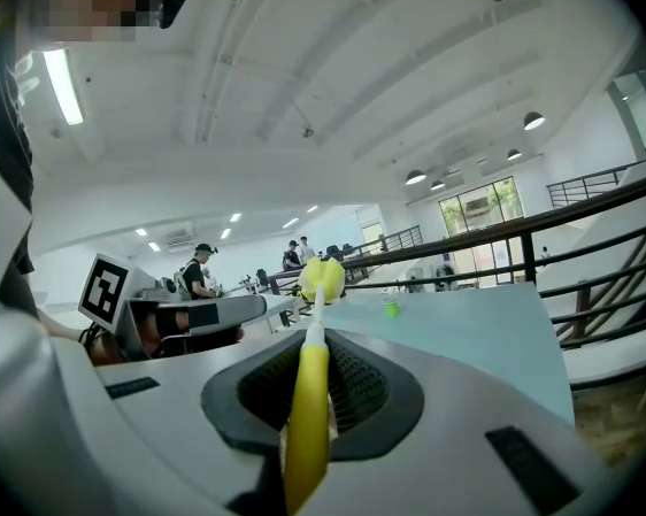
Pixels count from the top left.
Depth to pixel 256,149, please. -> 9.1 feet
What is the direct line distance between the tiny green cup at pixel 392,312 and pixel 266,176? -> 10.0 feet
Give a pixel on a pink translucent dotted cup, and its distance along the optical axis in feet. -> I'd need a view that shows the pink translucent dotted cup, and this one doesn't.
